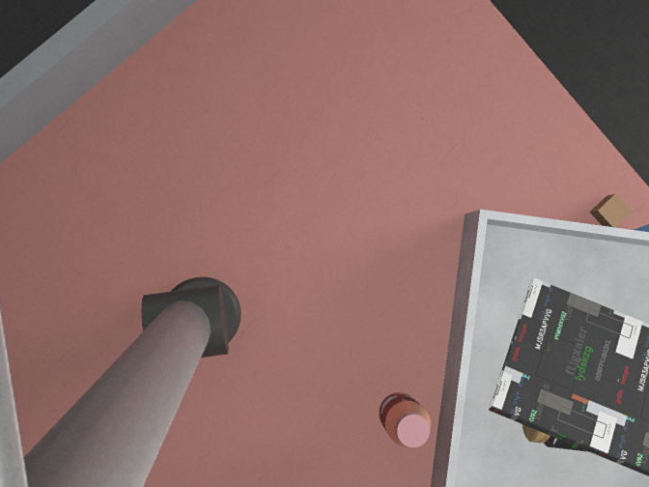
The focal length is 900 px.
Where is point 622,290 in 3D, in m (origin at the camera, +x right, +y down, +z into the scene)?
(0.311, 0.049, 0.927)

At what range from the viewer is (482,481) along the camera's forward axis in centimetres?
91.5

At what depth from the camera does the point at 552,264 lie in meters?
0.924

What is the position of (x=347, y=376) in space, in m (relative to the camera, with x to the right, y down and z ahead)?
(0.023, 0.136, 0.916)

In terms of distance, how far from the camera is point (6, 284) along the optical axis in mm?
903

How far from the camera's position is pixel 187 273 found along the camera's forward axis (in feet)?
2.989

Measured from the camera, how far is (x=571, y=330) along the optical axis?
85.5 centimetres

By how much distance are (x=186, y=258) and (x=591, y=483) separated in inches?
18.77

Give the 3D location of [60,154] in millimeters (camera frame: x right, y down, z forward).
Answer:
(-265, -90, 909)

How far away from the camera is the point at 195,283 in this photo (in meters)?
0.876

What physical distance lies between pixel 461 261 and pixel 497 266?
0.042 metres

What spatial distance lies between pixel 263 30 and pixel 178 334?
0.441m

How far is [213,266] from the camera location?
912mm

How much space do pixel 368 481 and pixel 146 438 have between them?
577 millimetres

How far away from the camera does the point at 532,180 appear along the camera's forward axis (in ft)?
3.049

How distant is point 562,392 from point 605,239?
0.177m

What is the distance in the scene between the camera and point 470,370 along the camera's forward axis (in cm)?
91.8
